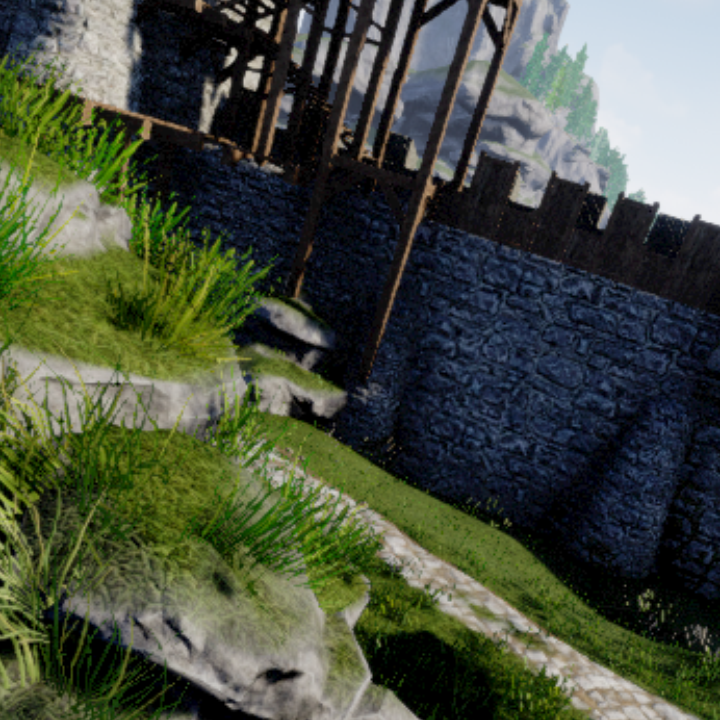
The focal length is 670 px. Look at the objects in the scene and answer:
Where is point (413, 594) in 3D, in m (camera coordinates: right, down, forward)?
(0.89, 3.89, 10.60)

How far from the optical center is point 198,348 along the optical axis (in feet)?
17.8

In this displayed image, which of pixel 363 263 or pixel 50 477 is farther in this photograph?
pixel 363 263

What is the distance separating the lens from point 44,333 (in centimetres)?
411

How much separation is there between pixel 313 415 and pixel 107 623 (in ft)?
57.9

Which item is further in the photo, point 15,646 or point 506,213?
point 506,213

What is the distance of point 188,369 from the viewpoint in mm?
5078

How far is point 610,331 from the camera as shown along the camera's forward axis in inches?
745

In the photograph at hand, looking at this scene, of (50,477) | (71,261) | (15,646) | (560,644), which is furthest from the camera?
(560,644)

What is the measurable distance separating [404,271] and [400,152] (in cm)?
564

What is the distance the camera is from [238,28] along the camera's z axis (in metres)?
22.2

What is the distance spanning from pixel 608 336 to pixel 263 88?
14581mm

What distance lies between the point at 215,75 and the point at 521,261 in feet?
45.3

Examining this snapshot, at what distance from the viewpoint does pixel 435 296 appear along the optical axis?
20.6m

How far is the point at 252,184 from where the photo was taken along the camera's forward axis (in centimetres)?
2108

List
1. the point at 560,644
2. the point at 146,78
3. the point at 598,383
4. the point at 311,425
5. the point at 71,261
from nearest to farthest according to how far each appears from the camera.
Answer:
1. the point at 71,261
2. the point at 560,644
3. the point at 598,383
4. the point at 311,425
5. the point at 146,78

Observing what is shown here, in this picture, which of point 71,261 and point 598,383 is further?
point 598,383

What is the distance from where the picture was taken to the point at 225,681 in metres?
2.65

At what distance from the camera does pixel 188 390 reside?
4935 millimetres

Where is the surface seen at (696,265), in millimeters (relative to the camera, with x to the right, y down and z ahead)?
(8982, -2436, 17893)

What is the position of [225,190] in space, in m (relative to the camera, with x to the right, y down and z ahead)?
(-4.09, -5.09, 21.27)

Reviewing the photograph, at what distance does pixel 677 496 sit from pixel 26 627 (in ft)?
64.2

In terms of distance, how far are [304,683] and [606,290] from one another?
1769cm
